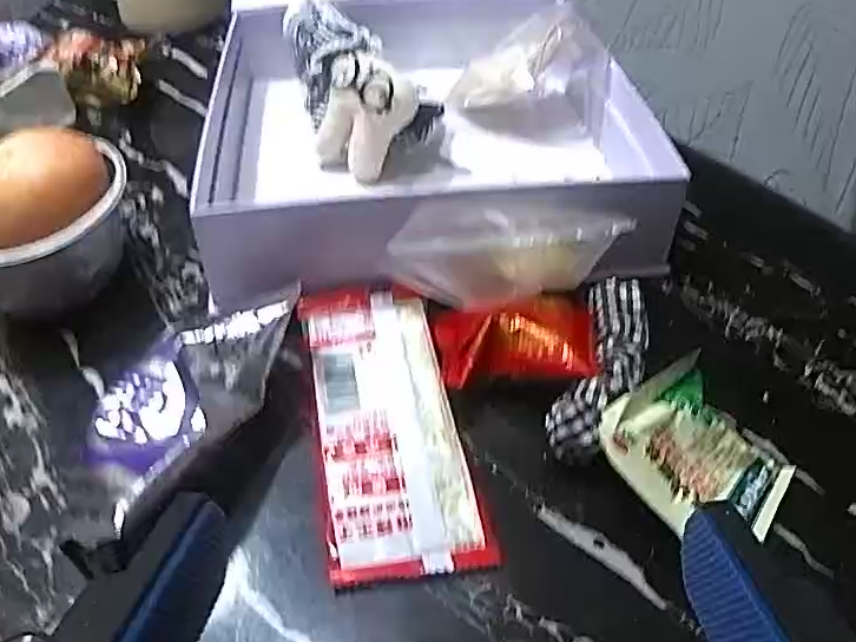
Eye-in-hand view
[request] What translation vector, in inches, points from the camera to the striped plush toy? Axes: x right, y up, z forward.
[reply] (-1.7, 4.3, 14.3)
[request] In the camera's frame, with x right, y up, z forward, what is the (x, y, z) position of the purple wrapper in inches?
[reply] (-4.1, -1.4, 9.4)
